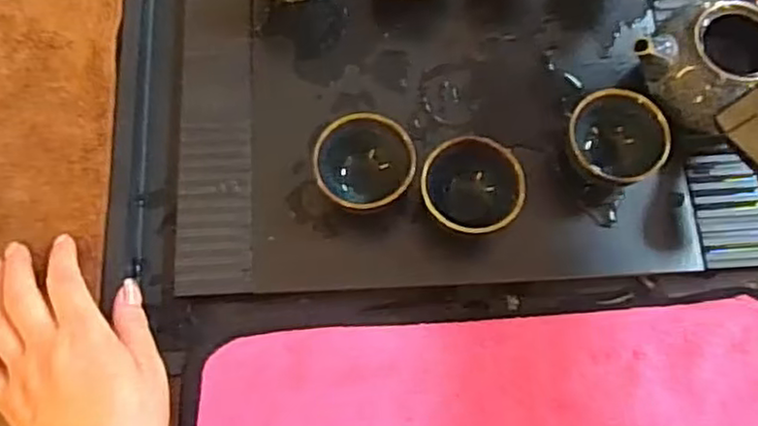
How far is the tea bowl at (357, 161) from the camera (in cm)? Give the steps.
Edges: (311, 161), (416, 161)
Physical size: about 6.8 cm
Size in pixels = 416 - 311 = 105 px
Focal length: about 690 px
Depth = focal length * physical size / size in pixels = 690 * 6.8 / 105 = 44.7 cm
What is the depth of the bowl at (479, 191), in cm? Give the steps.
Edges: (419, 185), (526, 185)
Physical size: about 6.9 cm
Size in pixels = 526 - 419 = 107 px
Depth = focal length * physical size / size in pixels = 690 * 6.9 / 107 = 44.5 cm
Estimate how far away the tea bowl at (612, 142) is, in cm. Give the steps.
Edges: (567, 136), (672, 136)
Physical size: about 7.0 cm
Size in pixels = 672 - 567 = 105 px
Depth = focal length * physical size / size in pixels = 690 * 7.0 / 105 = 46.0 cm
